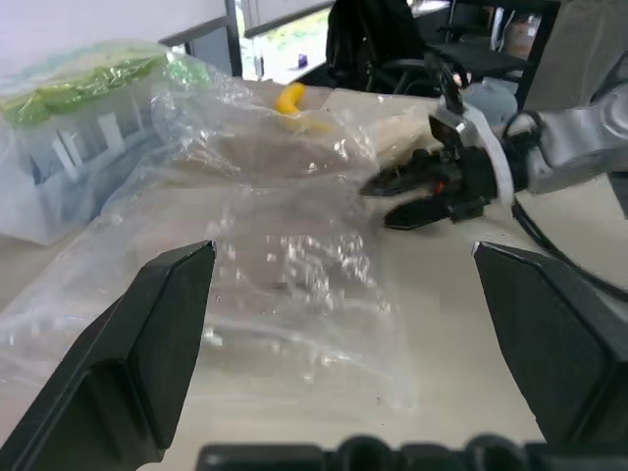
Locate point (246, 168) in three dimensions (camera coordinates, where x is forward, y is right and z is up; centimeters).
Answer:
(45.2, -7.6, 8.3)

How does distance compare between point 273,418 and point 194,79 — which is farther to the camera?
point 194,79

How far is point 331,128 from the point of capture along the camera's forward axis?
0.529m

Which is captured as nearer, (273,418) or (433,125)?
(273,418)

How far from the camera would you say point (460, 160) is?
32.3cm

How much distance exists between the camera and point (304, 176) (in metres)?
0.439

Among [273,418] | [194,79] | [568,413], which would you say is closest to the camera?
[568,413]

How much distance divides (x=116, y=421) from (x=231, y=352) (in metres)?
0.209

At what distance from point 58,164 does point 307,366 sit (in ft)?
0.936

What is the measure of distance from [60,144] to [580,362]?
0.404 metres

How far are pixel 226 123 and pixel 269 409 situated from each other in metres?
0.400

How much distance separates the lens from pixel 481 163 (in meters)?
0.314

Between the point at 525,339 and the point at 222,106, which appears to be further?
the point at 222,106

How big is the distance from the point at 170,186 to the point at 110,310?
1.259ft

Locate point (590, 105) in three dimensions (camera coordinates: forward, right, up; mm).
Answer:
(301, 221, 107)

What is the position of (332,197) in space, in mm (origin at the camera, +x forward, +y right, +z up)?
(407, 22, 44)

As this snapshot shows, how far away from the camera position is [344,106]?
1.962 feet

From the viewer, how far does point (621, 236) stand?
0.365 metres

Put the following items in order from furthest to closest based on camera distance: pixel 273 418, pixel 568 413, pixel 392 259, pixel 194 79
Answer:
pixel 194 79, pixel 392 259, pixel 273 418, pixel 568 413

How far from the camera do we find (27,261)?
327 mm

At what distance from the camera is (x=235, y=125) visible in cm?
53.4

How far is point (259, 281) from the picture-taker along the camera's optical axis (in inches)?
12.20

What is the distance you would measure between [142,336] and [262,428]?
19.8cm
